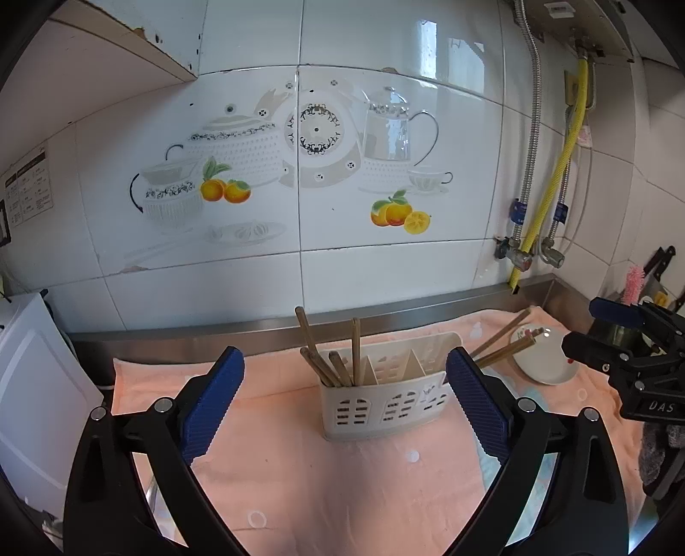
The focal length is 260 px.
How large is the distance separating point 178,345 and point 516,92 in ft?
2.36

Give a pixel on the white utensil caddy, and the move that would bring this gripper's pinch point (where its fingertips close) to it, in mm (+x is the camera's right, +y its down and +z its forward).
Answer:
(385, 385), offset (45, 84, 137)

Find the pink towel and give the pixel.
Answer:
(300,471)

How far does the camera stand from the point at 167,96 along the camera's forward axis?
0.21 metres

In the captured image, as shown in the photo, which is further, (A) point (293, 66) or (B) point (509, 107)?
(B) point (509, 107)

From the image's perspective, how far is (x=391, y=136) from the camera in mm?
310

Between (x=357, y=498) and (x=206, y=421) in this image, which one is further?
(x=357, y=498)

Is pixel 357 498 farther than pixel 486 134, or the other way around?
pixel 486 134

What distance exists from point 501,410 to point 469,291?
18.19 inches

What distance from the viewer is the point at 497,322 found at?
0.50m

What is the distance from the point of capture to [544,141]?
0.36 metres

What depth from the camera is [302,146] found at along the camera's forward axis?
29.1cm

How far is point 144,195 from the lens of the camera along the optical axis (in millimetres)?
256

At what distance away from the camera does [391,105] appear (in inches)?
11.31

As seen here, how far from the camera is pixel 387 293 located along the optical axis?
43.7 cm

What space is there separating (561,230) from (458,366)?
659 mm

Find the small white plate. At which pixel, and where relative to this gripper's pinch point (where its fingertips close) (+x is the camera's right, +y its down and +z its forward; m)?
[544, 364], offset (0.427, 0.153, 0.292)

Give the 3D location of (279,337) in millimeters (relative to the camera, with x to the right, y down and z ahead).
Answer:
(-101, 94, 389)

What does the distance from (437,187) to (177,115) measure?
0.37 meters

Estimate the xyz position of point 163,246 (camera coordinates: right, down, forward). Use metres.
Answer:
(-0.249, -0.040, 0.298)
